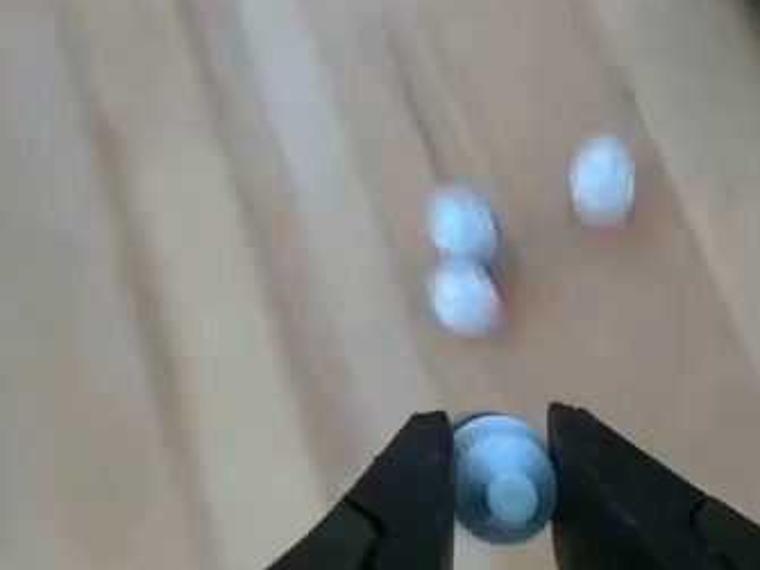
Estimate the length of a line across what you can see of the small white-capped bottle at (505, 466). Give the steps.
Actual size ≈ 1.7 cm
Edges: (505, 416), (505, 543)
Size in the image = 543 − 416 = 127 px
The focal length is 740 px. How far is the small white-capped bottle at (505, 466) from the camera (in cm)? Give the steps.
Distance from the camera = focal length × actual size ÷ size in the image = 740 × 1.7 ÷ 127 = 9.9 cm
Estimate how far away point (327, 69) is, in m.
0.262
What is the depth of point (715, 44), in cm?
23.2
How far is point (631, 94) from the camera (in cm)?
23.6
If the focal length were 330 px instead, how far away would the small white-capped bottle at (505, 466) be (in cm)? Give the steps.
Distance from the camera = focal length × actual size ÷ size in the image = 330 × 1.7 ÷ 127 = 4.4 cm
